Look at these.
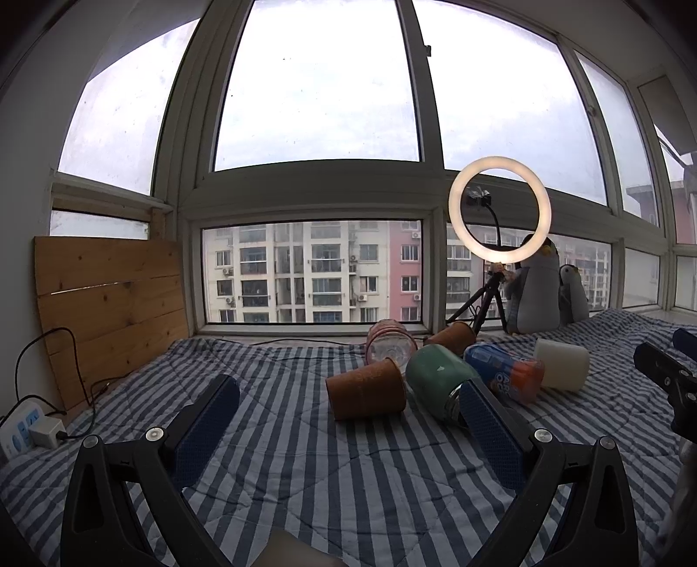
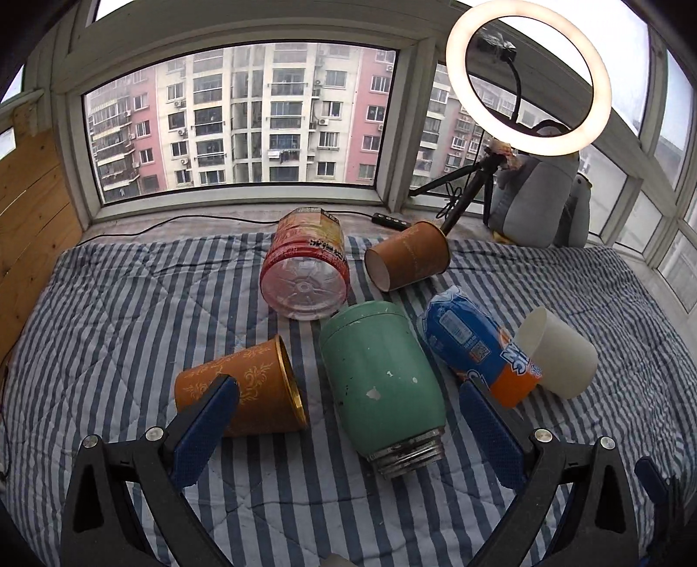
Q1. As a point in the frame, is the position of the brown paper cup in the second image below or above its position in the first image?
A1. above

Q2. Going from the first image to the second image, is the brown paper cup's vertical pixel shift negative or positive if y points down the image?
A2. negative

